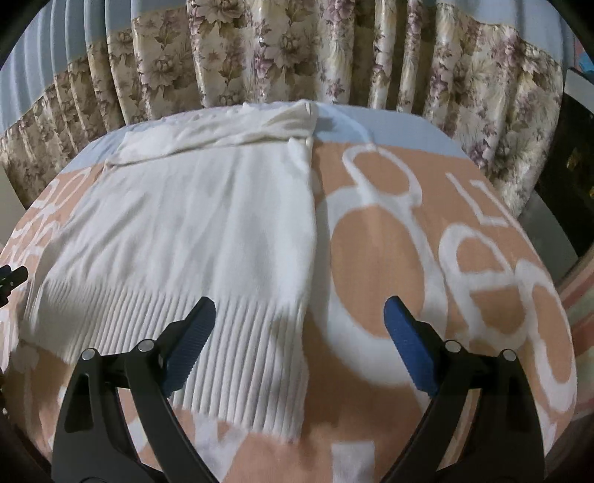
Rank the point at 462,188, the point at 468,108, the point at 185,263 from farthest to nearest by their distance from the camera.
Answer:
the point at 468,108 → the point at 462,188 → the point at 185,263

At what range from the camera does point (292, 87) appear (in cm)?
62.9

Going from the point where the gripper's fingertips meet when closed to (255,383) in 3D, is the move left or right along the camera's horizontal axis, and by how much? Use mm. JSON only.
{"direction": "left", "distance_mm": 26}

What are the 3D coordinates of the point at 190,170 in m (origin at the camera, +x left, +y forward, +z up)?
(0.141, 0.271, 0.089)

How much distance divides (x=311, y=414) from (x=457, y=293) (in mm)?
146

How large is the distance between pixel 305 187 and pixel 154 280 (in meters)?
0.167

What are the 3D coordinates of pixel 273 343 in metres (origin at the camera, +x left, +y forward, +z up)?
(0.015, 0.134, -0.067)

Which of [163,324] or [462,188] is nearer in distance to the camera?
[163,324]

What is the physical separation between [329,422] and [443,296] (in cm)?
12.6

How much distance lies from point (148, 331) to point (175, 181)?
191 mm

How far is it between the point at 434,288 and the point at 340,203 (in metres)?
0.123

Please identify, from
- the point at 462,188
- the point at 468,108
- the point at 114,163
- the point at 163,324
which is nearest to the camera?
the point at 163,324

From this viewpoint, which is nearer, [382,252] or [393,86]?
[382,252]

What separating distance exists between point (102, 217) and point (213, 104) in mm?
616

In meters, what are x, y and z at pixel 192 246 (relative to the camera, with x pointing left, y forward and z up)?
(0.092, 0.186, -0.008)

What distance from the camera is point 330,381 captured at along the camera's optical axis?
0.389ft

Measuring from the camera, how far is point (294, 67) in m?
0.583

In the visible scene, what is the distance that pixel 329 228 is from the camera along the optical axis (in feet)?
0.674

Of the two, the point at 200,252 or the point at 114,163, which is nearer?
the point at 200,252

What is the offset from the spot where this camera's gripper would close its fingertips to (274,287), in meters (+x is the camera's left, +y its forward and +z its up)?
(0.017, 0.032, 0.001)

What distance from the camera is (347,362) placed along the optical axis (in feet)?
0.416

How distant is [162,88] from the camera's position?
56.8cm

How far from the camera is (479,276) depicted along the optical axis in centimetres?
16.1

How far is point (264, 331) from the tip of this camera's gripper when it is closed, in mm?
34

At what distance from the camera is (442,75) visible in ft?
1.429

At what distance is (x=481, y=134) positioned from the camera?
472 mm

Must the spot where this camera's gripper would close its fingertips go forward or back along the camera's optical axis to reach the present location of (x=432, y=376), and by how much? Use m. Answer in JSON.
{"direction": "back", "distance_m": 0.074}
